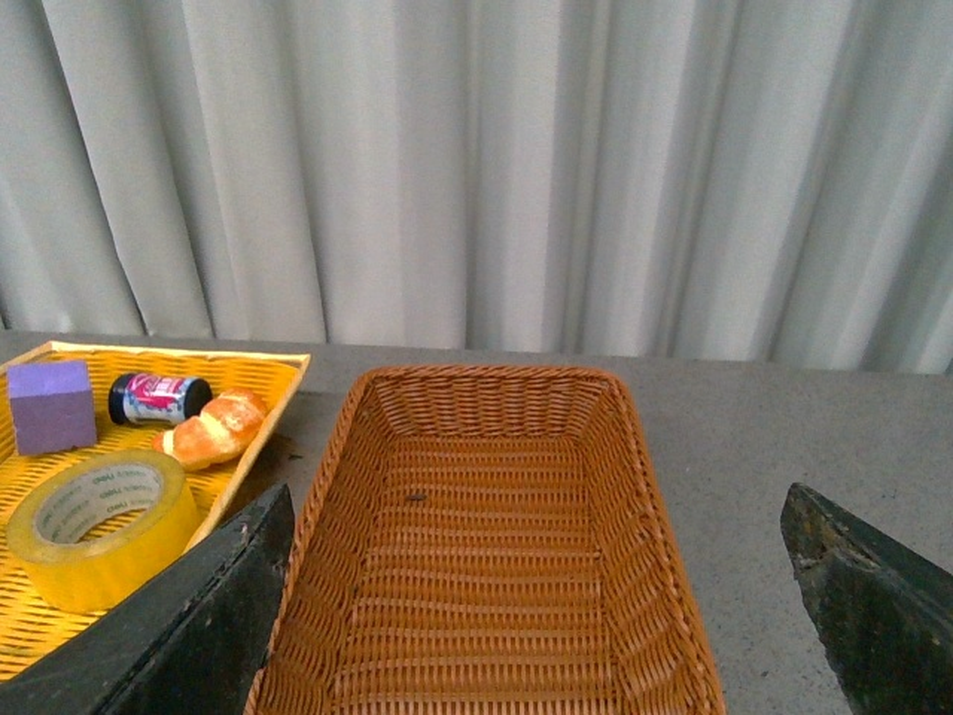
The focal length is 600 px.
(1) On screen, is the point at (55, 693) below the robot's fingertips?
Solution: Yes.
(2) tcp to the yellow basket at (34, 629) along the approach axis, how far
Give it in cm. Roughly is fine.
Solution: 17 centimeters.
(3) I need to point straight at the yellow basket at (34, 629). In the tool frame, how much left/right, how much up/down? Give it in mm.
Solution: You'd move 297 millimeters to the left and 272 millimeters down.
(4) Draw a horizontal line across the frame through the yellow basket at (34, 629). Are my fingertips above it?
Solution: Yes.
